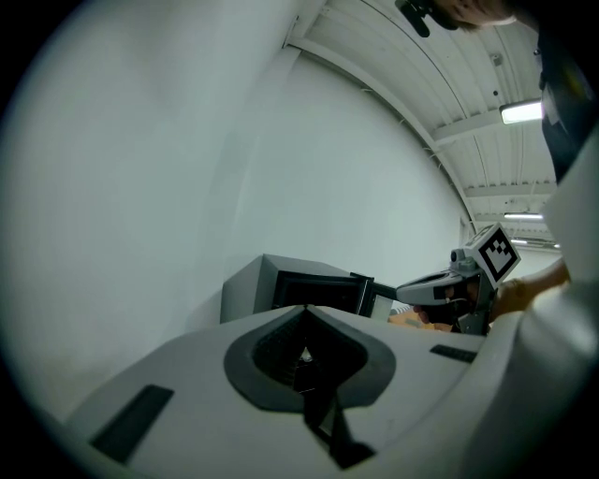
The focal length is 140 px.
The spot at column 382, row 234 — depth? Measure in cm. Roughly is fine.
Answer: Looks like 106 centimeters.
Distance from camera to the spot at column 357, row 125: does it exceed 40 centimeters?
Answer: Yes.
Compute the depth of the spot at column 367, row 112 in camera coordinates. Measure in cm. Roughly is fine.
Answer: Somewhere near 98 centimeters.
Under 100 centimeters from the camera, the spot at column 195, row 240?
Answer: Yes.
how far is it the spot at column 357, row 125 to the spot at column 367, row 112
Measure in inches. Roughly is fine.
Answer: It's about 11 inches.
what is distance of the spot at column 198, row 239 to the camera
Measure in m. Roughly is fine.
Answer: The depth is 0.54 meters.
